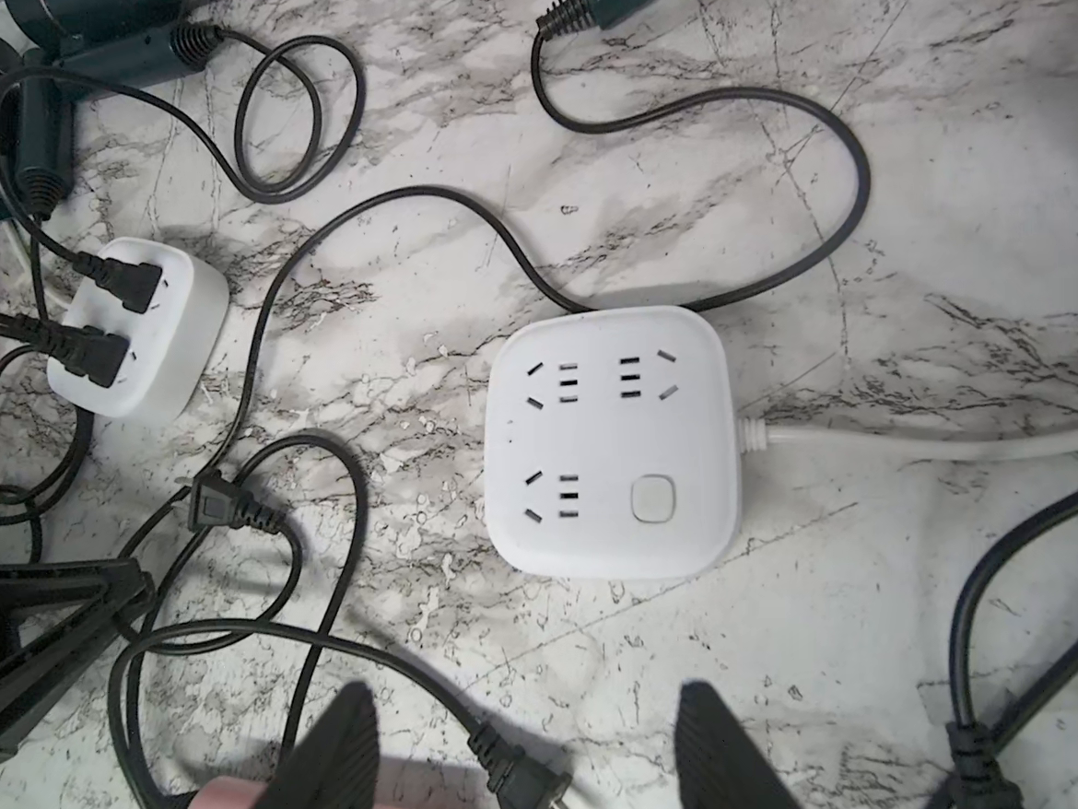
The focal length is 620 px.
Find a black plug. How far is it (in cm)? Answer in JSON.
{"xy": [130, 280], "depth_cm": 35.6}
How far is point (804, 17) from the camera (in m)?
0.296
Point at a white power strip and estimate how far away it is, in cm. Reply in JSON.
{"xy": [609, 422], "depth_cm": 24.3}
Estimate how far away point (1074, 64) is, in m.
0.247
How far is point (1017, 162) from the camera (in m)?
0.244
